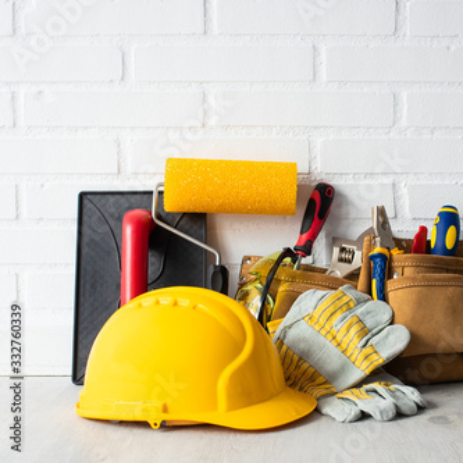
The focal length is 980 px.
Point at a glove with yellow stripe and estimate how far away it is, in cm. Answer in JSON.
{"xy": [335, 339], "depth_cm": 124.2}
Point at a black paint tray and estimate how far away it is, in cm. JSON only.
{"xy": [107, 262], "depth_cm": 138.5}
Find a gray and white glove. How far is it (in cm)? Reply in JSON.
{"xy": [373, 401], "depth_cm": 116.4}
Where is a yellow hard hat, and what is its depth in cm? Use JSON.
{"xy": [187, 364], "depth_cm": 110.1}
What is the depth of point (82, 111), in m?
1.391
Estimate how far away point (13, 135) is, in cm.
138.9
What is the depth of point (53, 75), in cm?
138.7
